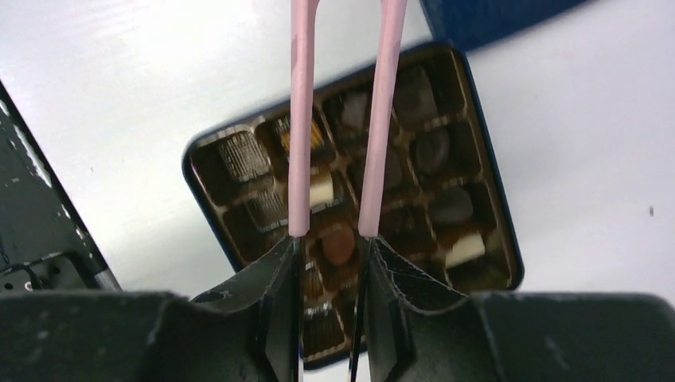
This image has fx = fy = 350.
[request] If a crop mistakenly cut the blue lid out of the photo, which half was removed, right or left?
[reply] right
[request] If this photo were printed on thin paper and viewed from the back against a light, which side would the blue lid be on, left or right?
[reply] left
